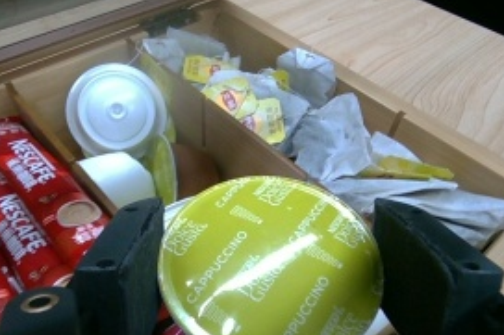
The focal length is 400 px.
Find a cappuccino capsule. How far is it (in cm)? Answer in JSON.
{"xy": [273, 280], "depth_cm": 8.0}
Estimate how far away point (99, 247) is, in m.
0.07
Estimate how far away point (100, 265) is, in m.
0.07
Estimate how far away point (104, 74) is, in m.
0.20
